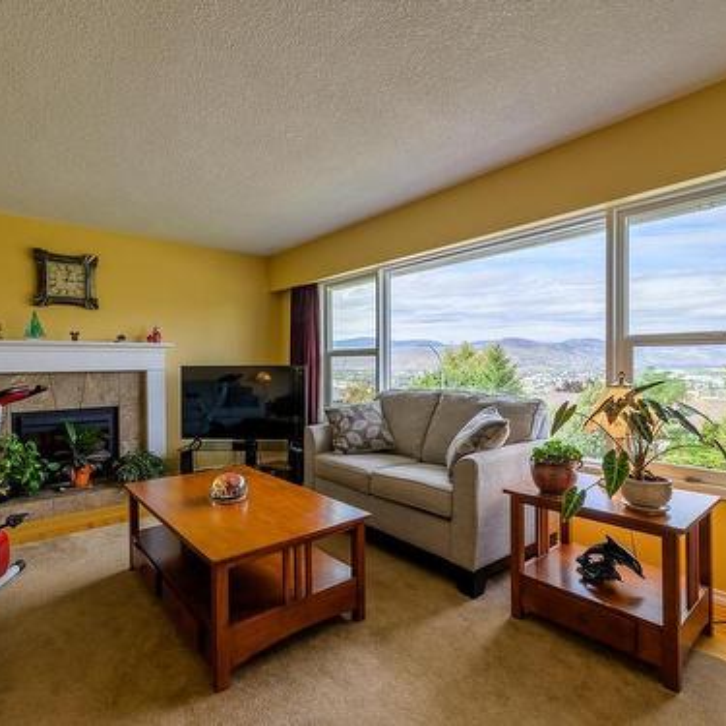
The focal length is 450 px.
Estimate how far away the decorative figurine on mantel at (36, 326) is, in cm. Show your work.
Opposite edges: (35, 310), (35, 339)
Physical size ≈ 23.7 cm
Size in pixels = 339 - 310 = 29 px
Depth = focal length × physical size / size in pixels = 450 × 23.7 / 29 = 367.8 cm
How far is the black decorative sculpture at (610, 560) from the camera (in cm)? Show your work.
Opposite edges: (575, 568), (643, 568)
Physical size ≈ 29.7 cm
Size in pixels = 643 - 575 = 68 px
Depth = focal length × physical size / size in pixels = 450 × 29.7 / 68 = 196.5 cm
